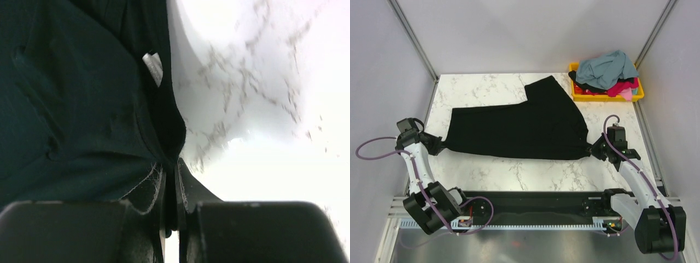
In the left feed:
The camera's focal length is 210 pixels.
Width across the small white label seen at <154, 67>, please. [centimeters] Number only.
1.2
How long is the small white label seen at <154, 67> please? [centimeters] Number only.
2.5
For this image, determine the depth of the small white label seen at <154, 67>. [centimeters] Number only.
19.2
